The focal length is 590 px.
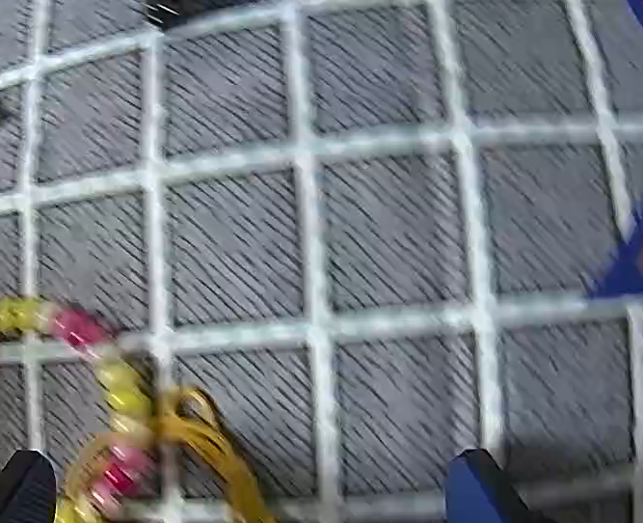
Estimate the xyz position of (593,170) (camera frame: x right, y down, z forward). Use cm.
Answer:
(6.8, -2.3, 13.7)

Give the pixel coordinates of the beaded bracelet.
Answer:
(34, 389)

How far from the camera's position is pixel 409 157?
142mm

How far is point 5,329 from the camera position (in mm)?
144

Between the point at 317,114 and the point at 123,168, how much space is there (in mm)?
53

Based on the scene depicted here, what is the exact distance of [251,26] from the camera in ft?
0.50

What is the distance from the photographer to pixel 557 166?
13.8 cm

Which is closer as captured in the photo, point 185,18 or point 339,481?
point 339,481

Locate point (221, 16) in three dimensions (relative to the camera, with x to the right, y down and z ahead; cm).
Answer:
(-2.6, -6.8, 15.4)

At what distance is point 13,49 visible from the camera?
6.36 inches

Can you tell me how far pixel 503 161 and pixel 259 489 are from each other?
0.323ft

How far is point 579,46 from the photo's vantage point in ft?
0.46

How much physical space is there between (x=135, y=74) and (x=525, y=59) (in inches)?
4.13

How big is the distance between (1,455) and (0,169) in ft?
0.27

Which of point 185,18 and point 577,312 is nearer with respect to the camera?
point 577,312

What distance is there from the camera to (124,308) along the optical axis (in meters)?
0.14

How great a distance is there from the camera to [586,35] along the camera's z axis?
0.465 feet
